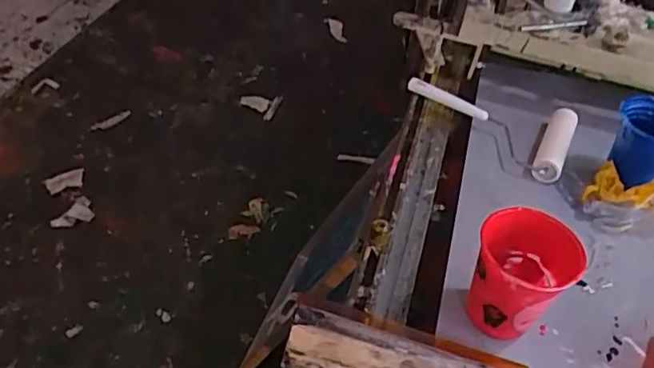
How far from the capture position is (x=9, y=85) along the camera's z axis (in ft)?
7.17

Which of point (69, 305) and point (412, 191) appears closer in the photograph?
point (412, 191)

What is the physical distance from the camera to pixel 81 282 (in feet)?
5.47

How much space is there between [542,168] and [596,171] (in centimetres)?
7.5

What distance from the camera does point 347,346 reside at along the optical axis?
64.1 cm

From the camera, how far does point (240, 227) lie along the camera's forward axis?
1.83m

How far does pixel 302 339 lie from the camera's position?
0.63 metres

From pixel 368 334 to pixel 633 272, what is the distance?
41.1 cm

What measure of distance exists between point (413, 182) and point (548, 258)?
10.20 inches

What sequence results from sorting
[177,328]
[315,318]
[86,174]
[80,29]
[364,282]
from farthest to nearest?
[80,29], [86,174], [177,328], [364,282], [315,318]

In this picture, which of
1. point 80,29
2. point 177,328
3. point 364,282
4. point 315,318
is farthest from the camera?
point 80,29

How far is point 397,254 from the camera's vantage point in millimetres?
810

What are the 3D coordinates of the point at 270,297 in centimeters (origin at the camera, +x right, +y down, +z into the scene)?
(-15.7, 31.5, 167.6)

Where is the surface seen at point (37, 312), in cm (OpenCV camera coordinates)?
(-77.1, 34.2, 160.6)

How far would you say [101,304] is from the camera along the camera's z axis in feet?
5.35

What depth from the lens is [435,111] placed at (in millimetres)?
1015

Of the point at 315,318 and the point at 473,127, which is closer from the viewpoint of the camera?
the point at 315,318

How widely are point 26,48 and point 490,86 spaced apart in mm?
2154

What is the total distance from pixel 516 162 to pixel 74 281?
128.3cm

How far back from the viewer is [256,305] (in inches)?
64.06

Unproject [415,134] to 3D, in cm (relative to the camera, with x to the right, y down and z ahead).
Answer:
(14.1, -8.0, 96.1)

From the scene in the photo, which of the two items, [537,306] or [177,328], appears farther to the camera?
[177,328]

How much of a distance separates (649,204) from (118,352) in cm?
121.5
